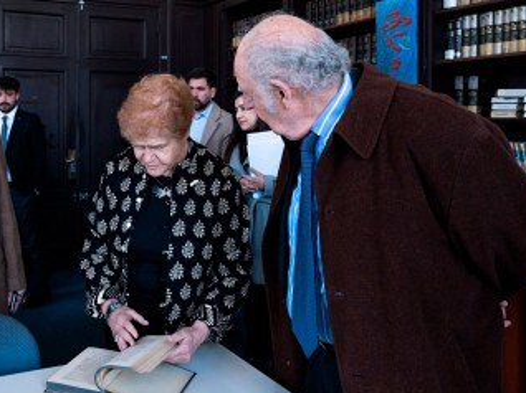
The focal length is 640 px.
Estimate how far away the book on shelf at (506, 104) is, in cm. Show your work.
Opposite edges: (491, 106), (522, 103)
Actual size ≈ 16.3 cm
Size in the image = √((522 − 491)² + (106 − 103)²) = 31 px
Depth = focal length × actual size ÷ size in the image = 640 × 16.3 ÷ 31 = 336.5 cm
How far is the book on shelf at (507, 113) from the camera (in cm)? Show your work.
Opposite edges: (489, 113), (522, 114)
Actual size ≈ 16.8 cm
Size in the image = √((522 − 489)² + (114 − 113)²) = 33 px
Depth = focal length × actual size ÷ size in the image = 640 × 16.8 ÷ 33 = 325.8 cm
